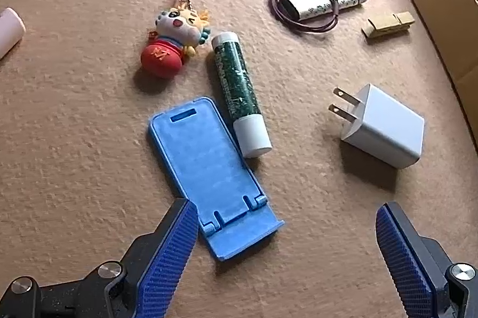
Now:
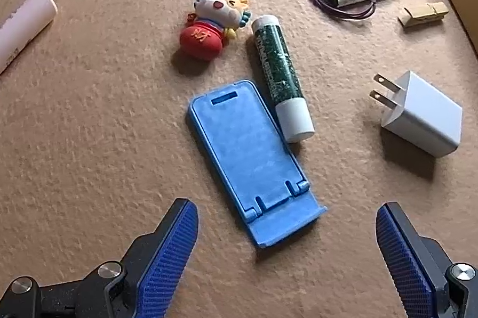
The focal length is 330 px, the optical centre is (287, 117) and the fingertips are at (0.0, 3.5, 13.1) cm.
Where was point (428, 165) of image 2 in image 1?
[390, 176]
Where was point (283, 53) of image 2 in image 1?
[240, 70]
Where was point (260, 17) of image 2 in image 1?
[219, 34]
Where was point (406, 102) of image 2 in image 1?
[364, 115]
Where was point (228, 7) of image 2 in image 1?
[187, 25]
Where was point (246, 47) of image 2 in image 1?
[206, 64]
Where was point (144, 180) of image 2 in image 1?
[109, 197]
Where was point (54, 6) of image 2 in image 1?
[22, 25]
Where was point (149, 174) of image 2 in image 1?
[113, 191]
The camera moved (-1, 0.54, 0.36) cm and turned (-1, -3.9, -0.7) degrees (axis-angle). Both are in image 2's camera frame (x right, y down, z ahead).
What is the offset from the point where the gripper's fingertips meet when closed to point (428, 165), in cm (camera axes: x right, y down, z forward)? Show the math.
In image 1: (390, 176)
Lens distortion: too large to triangulate
Depth by eye ≈ 19.3 cm
Right of the camera ≈ 8.8 cm
Down from the camera ≈ 3.0 cm
From the fingertips = (right, down, depth) − fingertips = (8.8, 3.0, 19.3) − (0.0, 3.5, 13.1) = (8.8, -0.5, 6.2) cm
Would closing now pinch that exact spot? no
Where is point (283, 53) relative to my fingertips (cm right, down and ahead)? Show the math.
In image 1: (240, 70)
Lens distortion: small
With the camera's turn undone = (240, 70) rotated by (1, 3.9, 0.7) degrees = (263, 64)
Shift in x = 263 − 283 = -20 px
Pixels from centre = 263 − 287 = -24 px
Depth = (focal length × move right − pixels from centre × move ahead) / shift = (330 × (-1) − (-24) × 0.36) / (-20) = (-330 − (-8.64)) / (-20) = -321.36 / (-20) = 16.1 cm
Right of the camera = (x − centre x) × depth / focal length = (283 − 287) × 16.1 / 330 = -0.2 cm
Down from the camera = (y − centre y) × depth / focal length = (53 − 117) × 16.1 / 330 = -3.1 cm
From the fingertips = (right, down, depth) − fingertips = (-0.2, -3.1, 16.1) − (0.0, 3.5, 13.1) = (-0.2, -6.6, 3.0) cm
Would closing now pinch that exact spot? no
